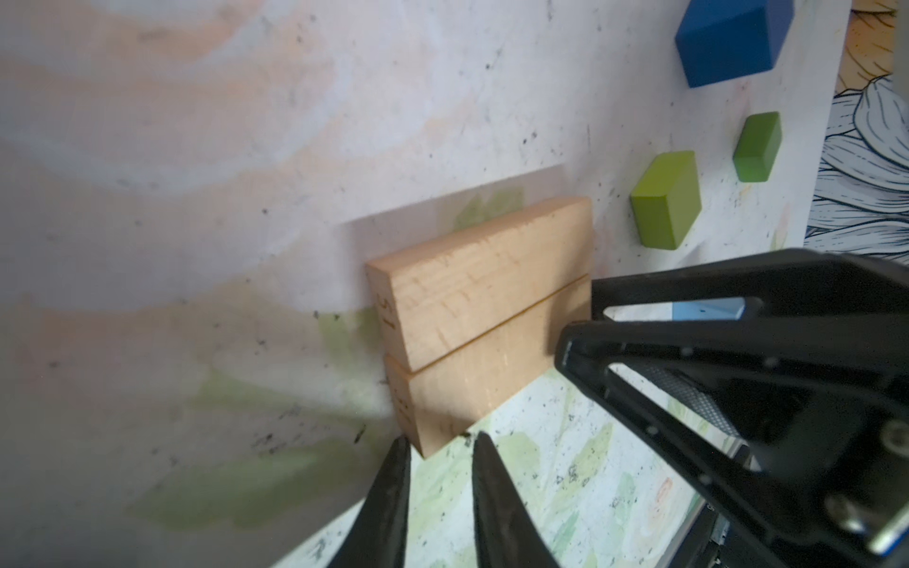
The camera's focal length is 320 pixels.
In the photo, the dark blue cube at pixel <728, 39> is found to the right of the gripper.
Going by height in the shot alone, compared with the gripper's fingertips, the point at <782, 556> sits lower.
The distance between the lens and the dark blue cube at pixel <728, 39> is 135 mm.
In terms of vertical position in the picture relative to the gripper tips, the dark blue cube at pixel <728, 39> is further up.
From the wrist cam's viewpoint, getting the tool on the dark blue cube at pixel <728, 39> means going up.
